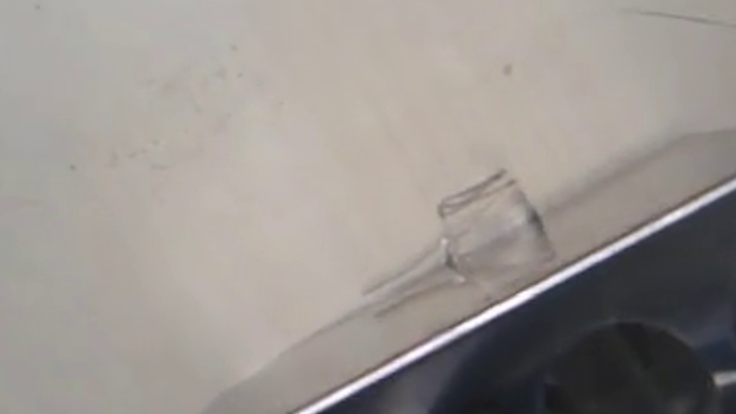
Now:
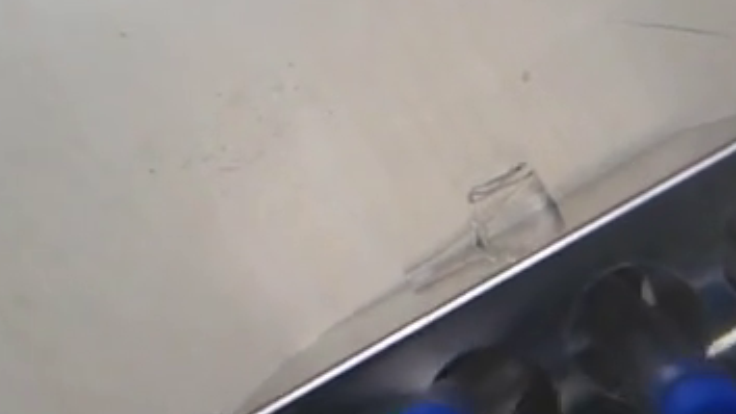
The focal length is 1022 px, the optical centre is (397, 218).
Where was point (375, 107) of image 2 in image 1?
[332, 100]
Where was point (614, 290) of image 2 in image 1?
[599, 349]
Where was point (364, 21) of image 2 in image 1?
[322, 1]
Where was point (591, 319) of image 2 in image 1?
[570, 385]
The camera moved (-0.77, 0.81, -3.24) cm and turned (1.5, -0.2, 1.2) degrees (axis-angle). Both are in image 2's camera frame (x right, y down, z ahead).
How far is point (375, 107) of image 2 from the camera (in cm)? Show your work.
In image 1: (332, 100)
Lens distortion: small
Without the rotation = (332, 100) rotated by (-1.5, 0.2, -1.2) degrees = (334, 128)
Parallax in x = 334 - 375 = -41 px
Pixels from centre = 334 - 397 = -63 px
Depth = (focal length * move right - pixels from centre * move ahead) / parallax = (1022 * (-0.77) - (-63) * (-3.24)) / (-41) = (-786.94 - 204.12) / (-41) = -991.06 / (-41) = 24.2 cm
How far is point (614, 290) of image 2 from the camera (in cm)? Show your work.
In image 1: (599, 349)
Lens distortion: small
Without the rotation = (599, 349) rotated by (-1.5, 0.2, -1.2) degrees = (606, 372)
Parallax in y = 372 - 290 = 82 px
Pixels from centre = 372 - 218 = 154 px
Depth = (focal length * move down - pixels from centre * move ahead) / parallax = (1022 * 0.81 - 154 * (-3.24)) / 82 = (827.82 - (-498.96)) / 82 = 1326.78 / 82 = 16.2 cm
